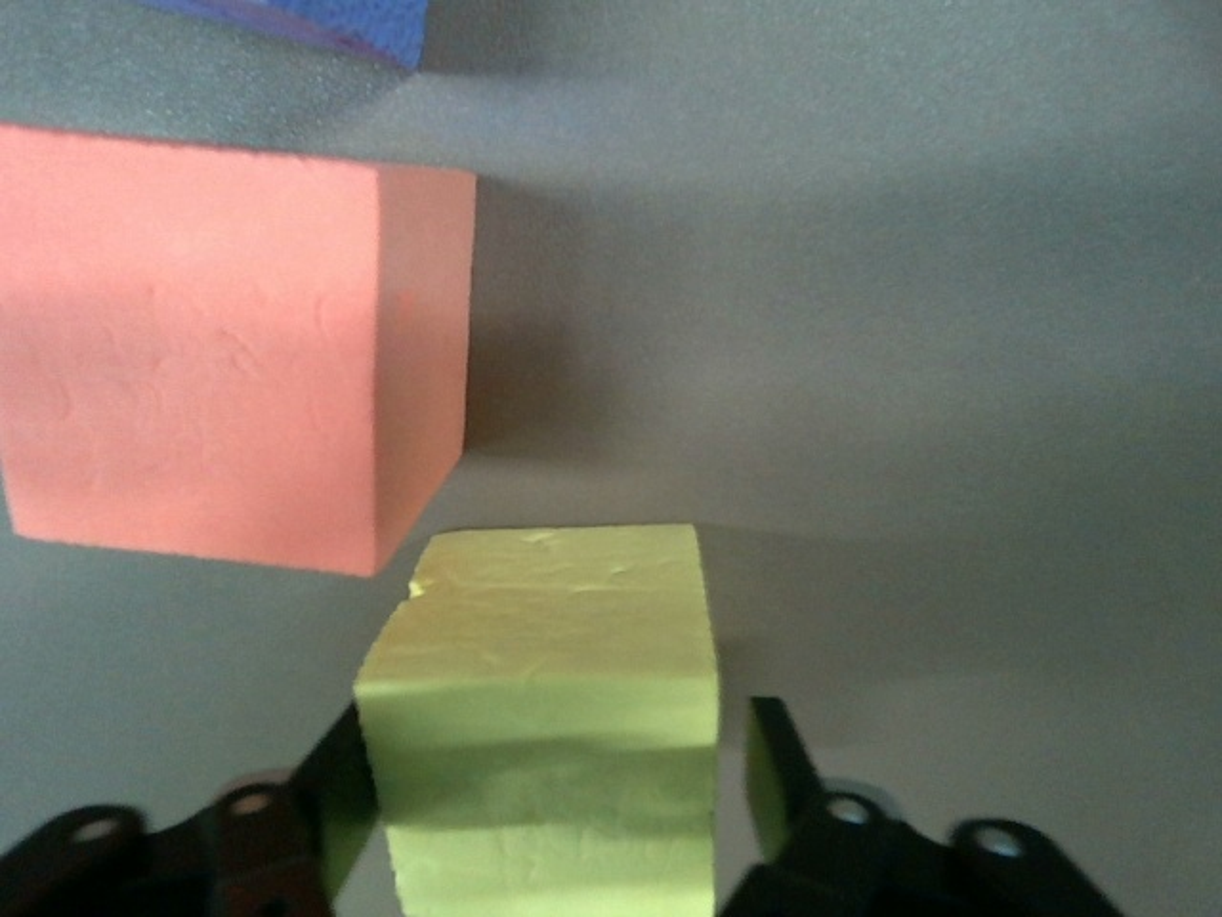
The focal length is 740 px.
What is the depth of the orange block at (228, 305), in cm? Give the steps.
Real span: about 6.0 cm
Edges: (203, 556), (244, 151)
Span in pixels = sqrt((244 - 203)^2 + (556 - 151)^2) = 407 px
Depth = focal length * real span / span in pixels = 740 * 6.0 / 407 = 10.9 cm
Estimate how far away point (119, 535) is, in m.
0.114
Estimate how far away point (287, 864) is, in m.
0.089
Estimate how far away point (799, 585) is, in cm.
17.9
